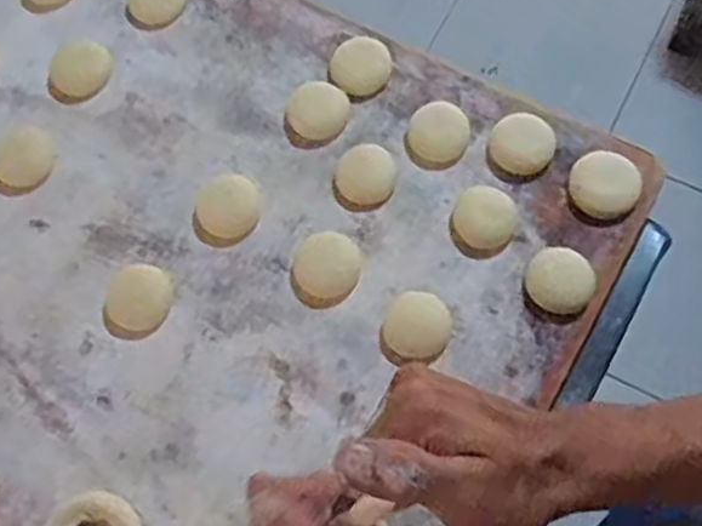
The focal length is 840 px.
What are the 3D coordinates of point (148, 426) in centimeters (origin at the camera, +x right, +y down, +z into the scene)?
(-12.3, 9.8, 51.9)

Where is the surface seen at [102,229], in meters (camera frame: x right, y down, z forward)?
(-0.167, -0.023, 0.569)

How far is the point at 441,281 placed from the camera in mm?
530

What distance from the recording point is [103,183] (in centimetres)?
58.1

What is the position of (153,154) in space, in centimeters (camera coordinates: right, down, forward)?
(-13.7, -7.6, 58.5)

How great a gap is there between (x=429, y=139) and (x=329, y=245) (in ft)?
0.324

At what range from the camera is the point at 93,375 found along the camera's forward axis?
1.751 ft

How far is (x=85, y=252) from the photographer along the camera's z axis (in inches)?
22.20

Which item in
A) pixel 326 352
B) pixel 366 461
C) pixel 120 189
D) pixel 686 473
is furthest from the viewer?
pixel 120 189

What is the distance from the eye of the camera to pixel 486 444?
34.6cm

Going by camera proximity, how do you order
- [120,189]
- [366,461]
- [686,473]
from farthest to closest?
[120,189] > [686,473] > [366,461]

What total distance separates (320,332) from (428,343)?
0.221 ft

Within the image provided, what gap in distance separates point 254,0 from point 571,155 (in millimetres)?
260

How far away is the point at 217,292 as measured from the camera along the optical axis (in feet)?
1.782

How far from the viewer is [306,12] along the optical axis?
0.606 metres

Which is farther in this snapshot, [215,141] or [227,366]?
[215,141]

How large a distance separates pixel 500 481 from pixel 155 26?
0.442 meters

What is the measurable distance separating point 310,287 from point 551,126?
0.192 meters

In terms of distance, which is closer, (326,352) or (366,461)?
(366,461)

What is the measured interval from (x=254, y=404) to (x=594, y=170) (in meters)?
0.260

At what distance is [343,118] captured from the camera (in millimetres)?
577

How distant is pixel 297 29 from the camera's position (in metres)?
0.604
